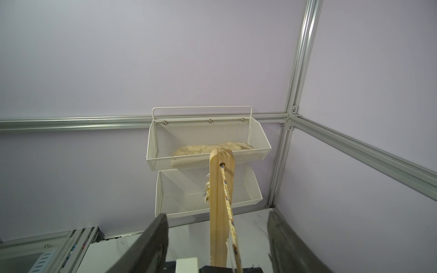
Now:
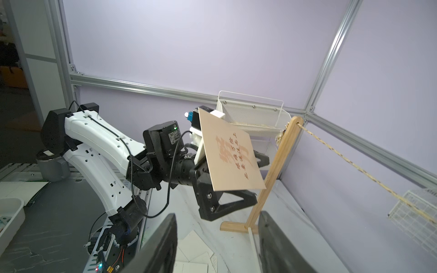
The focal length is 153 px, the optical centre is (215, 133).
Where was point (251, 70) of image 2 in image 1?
[195, 72]
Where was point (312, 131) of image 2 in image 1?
[299, 139]
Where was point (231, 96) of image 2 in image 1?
[172, 113]
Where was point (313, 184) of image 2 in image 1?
[313, 217]
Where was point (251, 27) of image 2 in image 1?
[178, 11]
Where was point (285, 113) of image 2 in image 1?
[255, 122]
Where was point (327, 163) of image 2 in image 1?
[328, 186]
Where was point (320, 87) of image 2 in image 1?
[300, 78]
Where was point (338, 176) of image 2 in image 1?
[347, 208]
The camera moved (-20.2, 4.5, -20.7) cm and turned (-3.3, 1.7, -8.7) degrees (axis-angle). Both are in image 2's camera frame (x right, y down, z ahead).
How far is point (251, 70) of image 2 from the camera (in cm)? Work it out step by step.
In image 1: (195, 72)
Lens distortion: small, but non-square pixels can throw off triangulation
Depth ≈ 65.7 cm
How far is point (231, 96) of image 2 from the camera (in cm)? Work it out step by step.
In image 1: (172, 113)
Lens distortion: small
Corrected for the turn = (172, 113) rotated by (3.3, -1.7, 8.7) degrees = (171, 97)
Disparity in x = 171 − 231 = -60 px
Pixels from centre = 171 − 215 = -44 px
Depth = (focal length × move right − pixels from centre × move ahead) ÷ disparity = (153 × (-20.2) − (-44) × (-20.7)) ÷ (-60) = (-3090.6 − 910.8) ÷ (-60) = -4001.4 ÷ (-60) = 66.7 cm
